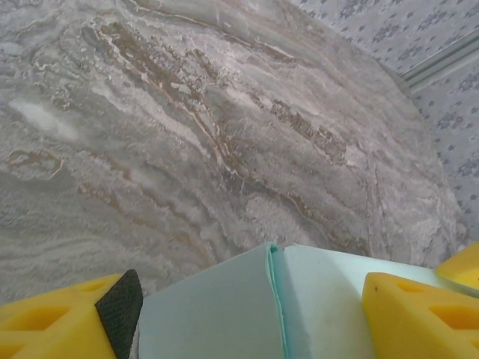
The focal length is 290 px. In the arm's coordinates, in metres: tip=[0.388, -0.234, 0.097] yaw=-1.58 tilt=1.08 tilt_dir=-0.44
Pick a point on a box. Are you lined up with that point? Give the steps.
Box: at (209, 314)
Going straight down, the gripper lands at: (240, 291)
Error right in the image ≈ 0.001 m
Error up in the image ≈ -0.006 m
Image right, in the arm's axes = (cos(yaw), sin(yaw)) = (cos(-1.58), sin(-1.58)) = (-0.009, -1.000)
Image up, in the arm's axes = (-sin(yaw), cos(yaw)) = (1.000, -0.009)
Move = error right × image right + error up × image up = 0.001 × (-0.009, -1.000) + (-0.006) × (1.000, -0.009) = (-0.006, -0.001) m
Target = tip + move = (0.388, -0.234) + (-0.006, -0.001) = (0.382, -0.235) m
Length of the move = √((-0.006)² + (-0.001)²) = 0.006 m
Lined up (within 0.02 m)? 0.006 < 0.02, so yes
